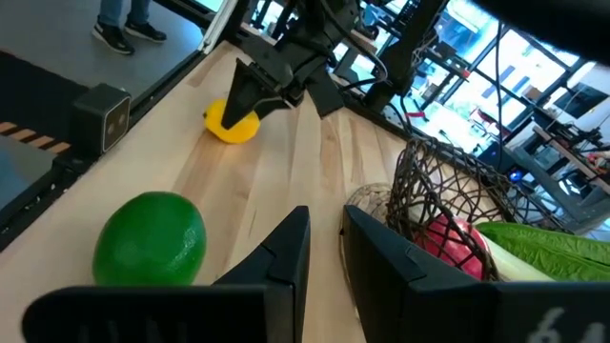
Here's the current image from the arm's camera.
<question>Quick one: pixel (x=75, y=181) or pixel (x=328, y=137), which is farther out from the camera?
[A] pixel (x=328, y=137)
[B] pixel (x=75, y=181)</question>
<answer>A</answer>
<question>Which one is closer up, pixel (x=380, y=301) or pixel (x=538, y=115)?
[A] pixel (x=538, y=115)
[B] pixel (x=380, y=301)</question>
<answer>B</answer>
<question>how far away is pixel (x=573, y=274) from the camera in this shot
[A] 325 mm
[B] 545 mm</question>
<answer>A</answer>
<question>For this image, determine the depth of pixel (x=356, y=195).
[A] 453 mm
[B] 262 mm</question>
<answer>A</answer>
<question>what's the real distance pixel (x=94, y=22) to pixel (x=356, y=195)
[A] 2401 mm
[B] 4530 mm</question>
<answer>A</answer>
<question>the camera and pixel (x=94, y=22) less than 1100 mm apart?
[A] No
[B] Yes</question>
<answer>A</answer>
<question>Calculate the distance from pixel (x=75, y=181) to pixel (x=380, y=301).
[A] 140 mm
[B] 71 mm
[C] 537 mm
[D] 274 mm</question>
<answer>D</answer>
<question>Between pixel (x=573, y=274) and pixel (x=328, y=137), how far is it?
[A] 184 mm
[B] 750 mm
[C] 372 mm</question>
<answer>C</answer>
